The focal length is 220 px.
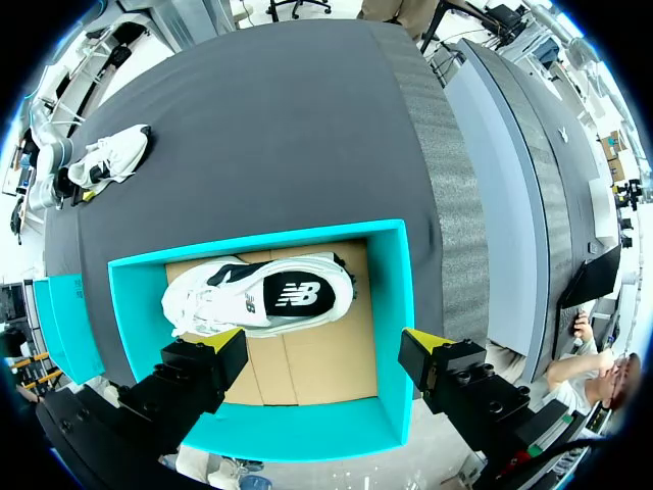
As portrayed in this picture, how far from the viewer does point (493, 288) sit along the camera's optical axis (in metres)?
0.624

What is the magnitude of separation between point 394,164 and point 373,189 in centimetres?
6.2

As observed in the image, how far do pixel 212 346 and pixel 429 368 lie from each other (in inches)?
3.76

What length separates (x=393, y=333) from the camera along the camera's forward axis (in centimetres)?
23.5

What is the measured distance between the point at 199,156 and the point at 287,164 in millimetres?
175

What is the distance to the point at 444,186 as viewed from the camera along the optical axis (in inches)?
13.35

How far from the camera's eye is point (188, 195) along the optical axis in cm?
32.2

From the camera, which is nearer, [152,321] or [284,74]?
[152,321]

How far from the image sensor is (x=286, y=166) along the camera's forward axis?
32.9cm

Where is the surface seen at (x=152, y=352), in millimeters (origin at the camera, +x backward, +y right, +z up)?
(-230, -273, -162)

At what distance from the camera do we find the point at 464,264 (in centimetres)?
34.0

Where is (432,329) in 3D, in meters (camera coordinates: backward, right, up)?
(-0.332, 0.191, -0.141)

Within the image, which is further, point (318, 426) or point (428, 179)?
point (428, 179)

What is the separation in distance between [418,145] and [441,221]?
0.478ft

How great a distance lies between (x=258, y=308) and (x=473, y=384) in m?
0.206

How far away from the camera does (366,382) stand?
1.048 feet

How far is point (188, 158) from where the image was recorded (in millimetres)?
323

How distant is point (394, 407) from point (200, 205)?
441mm

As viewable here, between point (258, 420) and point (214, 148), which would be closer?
point (258, 420)

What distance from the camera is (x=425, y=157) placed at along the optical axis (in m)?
0.339

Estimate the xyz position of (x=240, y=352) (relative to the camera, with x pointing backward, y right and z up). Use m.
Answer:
(-0.099, -0.045, -0.054)
